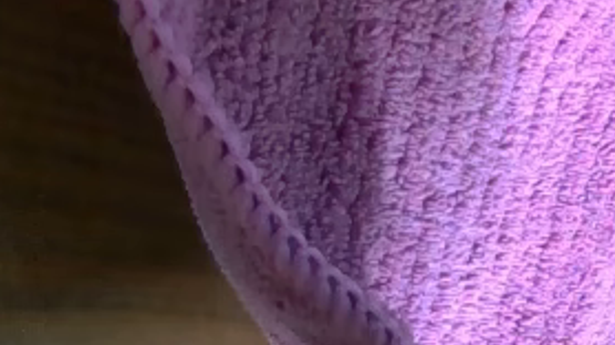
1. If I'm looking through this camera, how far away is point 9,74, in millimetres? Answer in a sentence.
Point 9,74 lies at roughly 85 mm from the camera.
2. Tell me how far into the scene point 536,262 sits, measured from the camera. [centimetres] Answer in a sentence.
From the viewpoint of this photo, point 536,262 is 15.2 cm away.
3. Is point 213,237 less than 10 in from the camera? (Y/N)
Y
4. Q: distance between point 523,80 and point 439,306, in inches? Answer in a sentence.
Going straight from point 523,80 to point 439,306 covers 1.8 in.
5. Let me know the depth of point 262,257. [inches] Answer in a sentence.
In camera coordinates, point 262,257 has a depth of 3.7 in.
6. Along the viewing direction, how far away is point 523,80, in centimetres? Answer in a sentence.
In this image, the depth of point 523,80 is roughly 13.1 cm.
